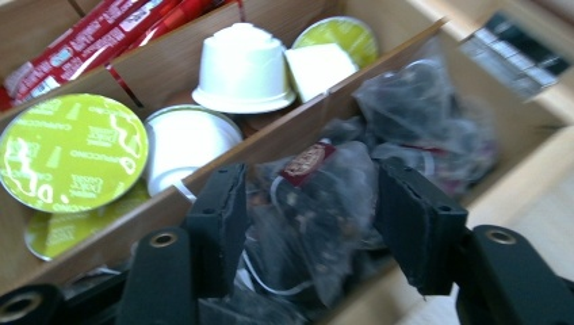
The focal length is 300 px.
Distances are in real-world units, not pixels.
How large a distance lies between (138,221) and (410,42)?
135 millimetres

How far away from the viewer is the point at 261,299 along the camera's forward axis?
0.103m

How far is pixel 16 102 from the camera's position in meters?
0.164

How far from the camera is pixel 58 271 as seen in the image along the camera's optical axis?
0.100 m

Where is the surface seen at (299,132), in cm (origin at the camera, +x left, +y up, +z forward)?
(-0.6, 1.3, 12.8)

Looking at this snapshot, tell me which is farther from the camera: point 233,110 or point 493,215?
point 233,110

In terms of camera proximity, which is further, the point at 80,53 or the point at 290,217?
the point at 80,53

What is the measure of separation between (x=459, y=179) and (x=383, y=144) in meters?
0.035

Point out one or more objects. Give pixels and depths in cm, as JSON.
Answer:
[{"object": "dark tea bag", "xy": [312, 217], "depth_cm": 11.4}, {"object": "green-lidded capsule", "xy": [72, 153], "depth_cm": 11.7}]

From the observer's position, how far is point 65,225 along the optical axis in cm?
12.7

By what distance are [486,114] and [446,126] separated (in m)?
0.025

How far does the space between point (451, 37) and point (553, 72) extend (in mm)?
43

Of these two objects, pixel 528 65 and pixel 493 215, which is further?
pixel 528 65

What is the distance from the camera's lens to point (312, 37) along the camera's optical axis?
0.523 feet

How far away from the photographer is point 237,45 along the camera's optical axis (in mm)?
132

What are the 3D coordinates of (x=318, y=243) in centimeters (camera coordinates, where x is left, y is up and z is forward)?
(-1.2, -3.0, 11.1)

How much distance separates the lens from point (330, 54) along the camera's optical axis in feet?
0.484

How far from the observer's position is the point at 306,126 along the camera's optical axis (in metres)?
0.129
